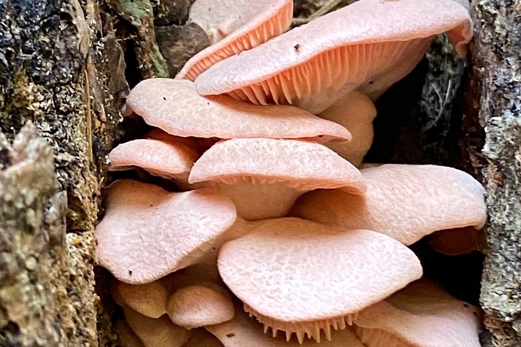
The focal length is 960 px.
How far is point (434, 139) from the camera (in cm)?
21.9
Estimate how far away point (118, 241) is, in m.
0.18
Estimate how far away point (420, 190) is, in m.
0.18
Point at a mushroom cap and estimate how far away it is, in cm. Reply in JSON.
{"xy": [342, 51], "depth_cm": 17.7}
